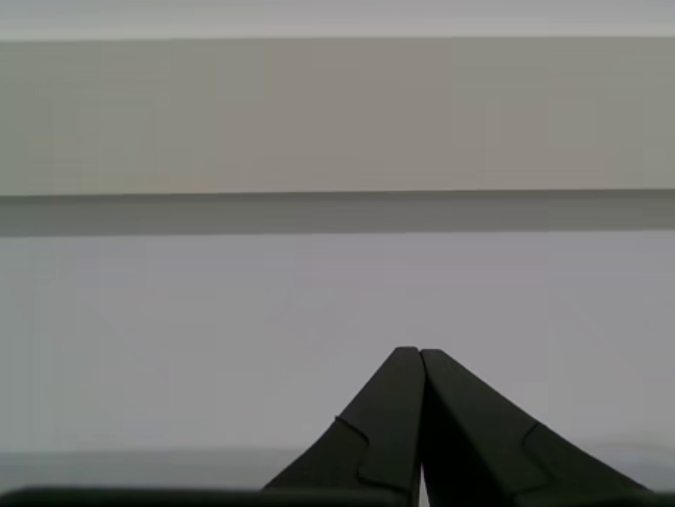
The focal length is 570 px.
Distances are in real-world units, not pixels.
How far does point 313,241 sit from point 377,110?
5.25 inches

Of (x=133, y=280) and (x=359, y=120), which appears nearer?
(x=359, y=120)

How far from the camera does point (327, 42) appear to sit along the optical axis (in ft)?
1.300

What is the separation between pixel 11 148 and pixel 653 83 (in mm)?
469

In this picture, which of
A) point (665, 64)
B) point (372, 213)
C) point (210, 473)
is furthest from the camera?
point (210, 473)

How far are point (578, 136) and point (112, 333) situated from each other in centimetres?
43.1

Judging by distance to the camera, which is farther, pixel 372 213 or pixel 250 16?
pixel 372 213

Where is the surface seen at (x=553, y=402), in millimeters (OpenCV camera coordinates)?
(205, 142, 531)

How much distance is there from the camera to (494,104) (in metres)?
0.404

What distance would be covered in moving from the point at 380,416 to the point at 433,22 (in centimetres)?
38.7

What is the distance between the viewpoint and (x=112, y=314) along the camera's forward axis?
20.81 inches

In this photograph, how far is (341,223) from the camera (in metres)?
0.487

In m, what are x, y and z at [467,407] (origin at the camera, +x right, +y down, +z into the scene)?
(0.018, 0.022, 0.079)

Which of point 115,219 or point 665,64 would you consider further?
point 115,219

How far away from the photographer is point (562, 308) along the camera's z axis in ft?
1.637

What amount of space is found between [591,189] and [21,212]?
0.480m

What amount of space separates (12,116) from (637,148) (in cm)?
45.7

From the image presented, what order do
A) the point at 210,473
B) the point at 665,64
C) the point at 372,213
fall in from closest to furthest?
1. the point at 665,64
2. the point at 372,213
3. the point at 210,473

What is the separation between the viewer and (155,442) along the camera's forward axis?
22.36 inches

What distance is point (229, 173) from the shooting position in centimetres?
43.4

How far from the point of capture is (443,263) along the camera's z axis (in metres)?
0.493

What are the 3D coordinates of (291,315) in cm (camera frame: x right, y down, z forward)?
(-4.1, 5.6, 51.9)

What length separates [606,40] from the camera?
384mm
